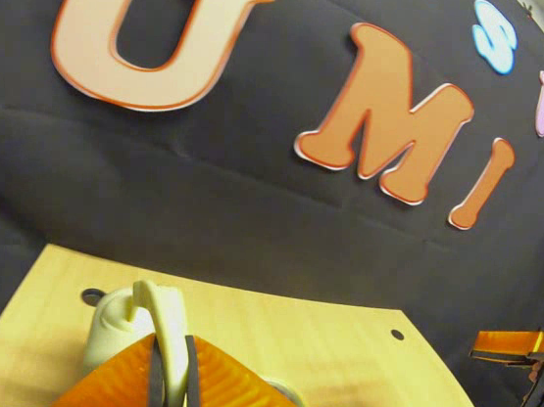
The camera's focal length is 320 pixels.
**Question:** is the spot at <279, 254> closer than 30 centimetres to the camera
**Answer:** No.

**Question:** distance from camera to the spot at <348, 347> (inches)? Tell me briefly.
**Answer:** From the viewpoint of this photo, the spot at <348, 347> is 28 inches away.

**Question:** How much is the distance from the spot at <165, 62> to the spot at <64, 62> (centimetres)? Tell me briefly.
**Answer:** Measured in 3D, the distance from the spot at <165, 62> to the spot at <64, 62> is 16 centimetres.

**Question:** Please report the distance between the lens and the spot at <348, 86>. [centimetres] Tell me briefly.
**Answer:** Seen from the camera, the spot at <348, 86> lies at a depth of 51 centimetres.

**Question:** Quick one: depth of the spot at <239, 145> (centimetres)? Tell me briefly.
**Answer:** The camera sees the spot at <239, 145> at a depth of 53 centimetres.

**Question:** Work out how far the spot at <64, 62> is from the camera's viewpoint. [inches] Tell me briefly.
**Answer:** Looking through the camera, the spot at <64, 62> is about 14 inches away.

